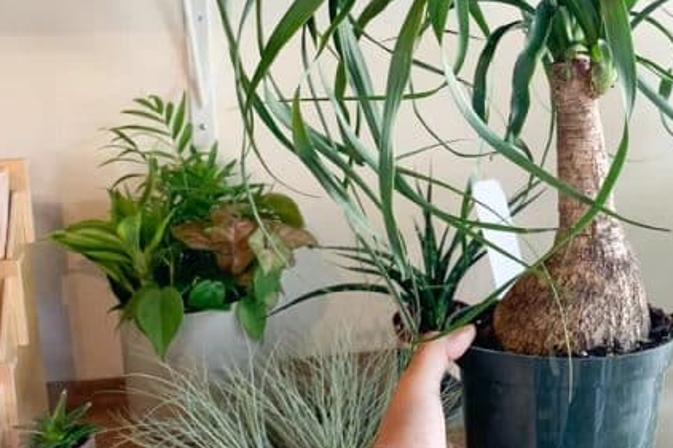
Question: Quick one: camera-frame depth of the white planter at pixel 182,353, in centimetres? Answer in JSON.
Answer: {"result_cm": 161.5}

